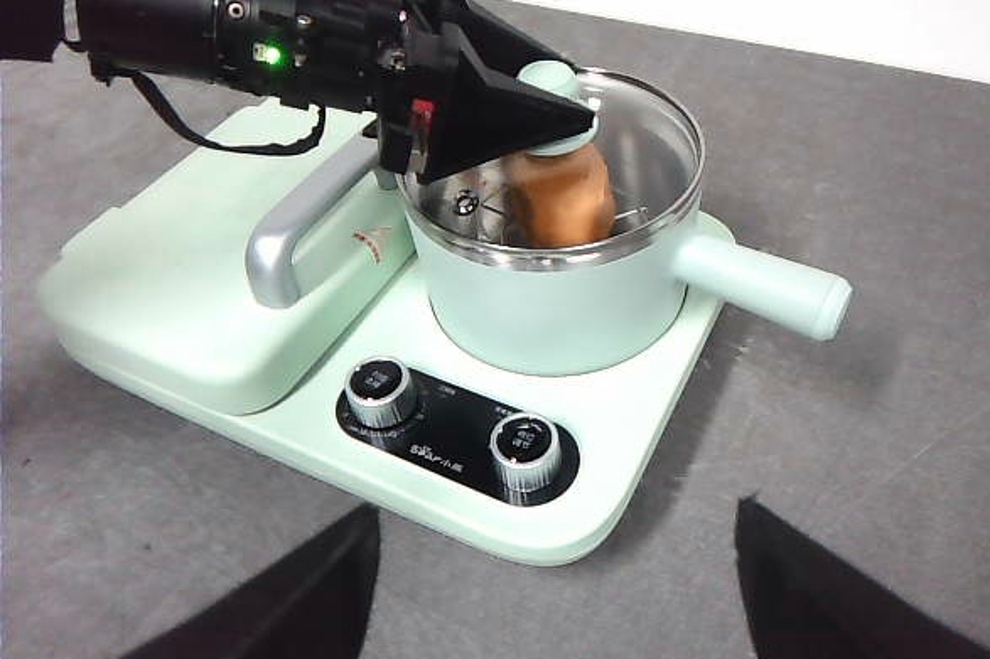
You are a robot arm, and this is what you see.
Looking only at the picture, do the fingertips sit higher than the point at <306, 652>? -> yes
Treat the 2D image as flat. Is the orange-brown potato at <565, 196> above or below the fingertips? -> above
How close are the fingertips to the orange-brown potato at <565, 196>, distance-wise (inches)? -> 11.0in
